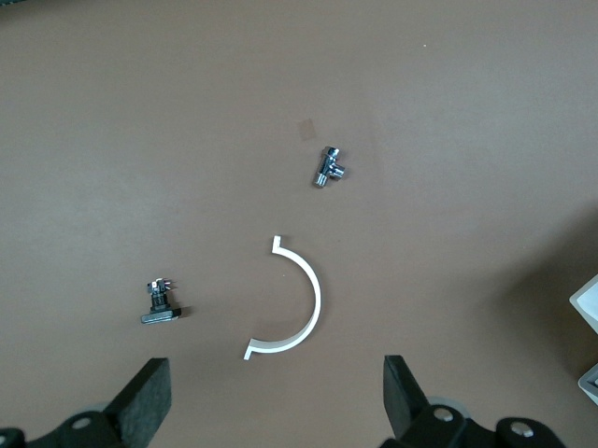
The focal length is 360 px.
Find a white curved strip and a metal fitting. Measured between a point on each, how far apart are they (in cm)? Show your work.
White curved strip: at (258, 345), depth ~ 55.9 cm
Metal fitting: at (329, 170), depth ~ 53.6 cm
Difference across the image ~ 28.8 cm
Depth difference = 55.9 - 53.6 = 2.3 cm
Distance = sqrt(difference across the image**2 + depth difference**2) = sqrt(28.8**2 + 2.3**2) = 28.9 cm
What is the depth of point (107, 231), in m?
0.57
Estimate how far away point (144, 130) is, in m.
0.56
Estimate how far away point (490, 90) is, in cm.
54.0
